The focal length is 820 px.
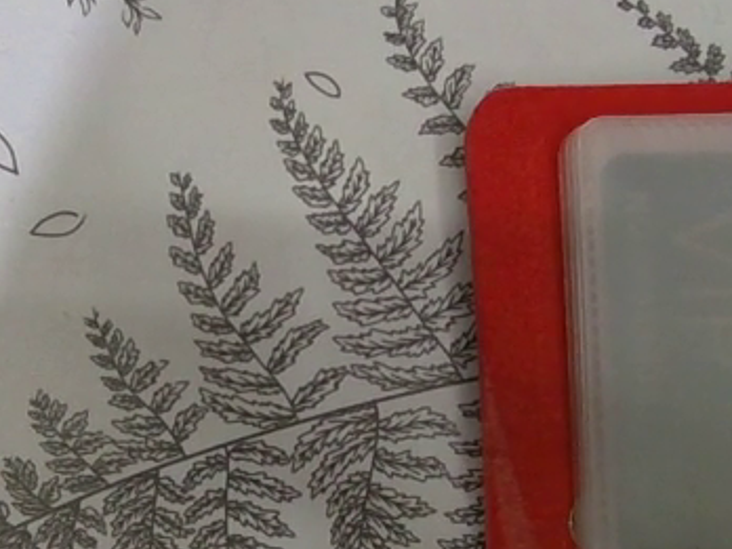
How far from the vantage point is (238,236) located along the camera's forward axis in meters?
0.104

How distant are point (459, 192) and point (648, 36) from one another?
3.4cm

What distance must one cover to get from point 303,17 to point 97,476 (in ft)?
0.214

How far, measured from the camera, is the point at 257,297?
0.104m

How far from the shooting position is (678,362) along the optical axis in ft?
0.360

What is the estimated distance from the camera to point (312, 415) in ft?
0.336

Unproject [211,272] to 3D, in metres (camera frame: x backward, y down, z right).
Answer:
(-0.103, 0.000, -0.020)

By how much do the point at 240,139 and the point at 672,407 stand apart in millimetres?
65

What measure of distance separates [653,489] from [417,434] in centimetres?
3.1

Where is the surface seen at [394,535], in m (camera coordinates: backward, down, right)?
(-0.102, 0.032, 0.003)

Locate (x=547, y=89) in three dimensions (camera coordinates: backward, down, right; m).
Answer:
(-0.111, -0.024, 0.023)

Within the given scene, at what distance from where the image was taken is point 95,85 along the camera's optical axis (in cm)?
10.5

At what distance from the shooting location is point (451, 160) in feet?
0.363

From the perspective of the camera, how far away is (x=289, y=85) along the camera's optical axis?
10.9 cm

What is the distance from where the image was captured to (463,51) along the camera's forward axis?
113 millimetres

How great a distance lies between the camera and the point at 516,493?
0.338 feet

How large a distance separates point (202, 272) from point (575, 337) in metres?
0.047

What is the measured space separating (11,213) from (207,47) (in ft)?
0.110
